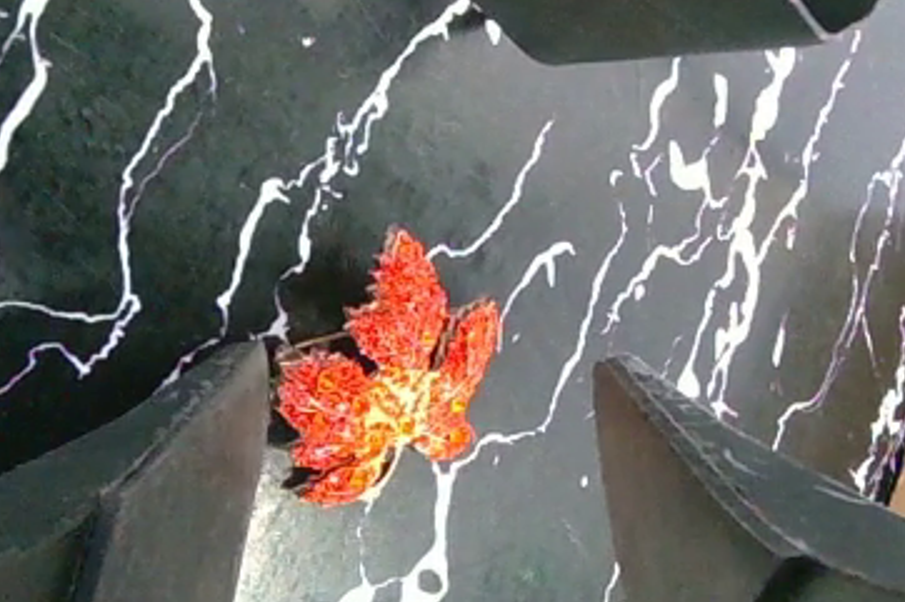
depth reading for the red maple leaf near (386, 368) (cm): 16.0
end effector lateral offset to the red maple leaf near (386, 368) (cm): 0.6 to the left
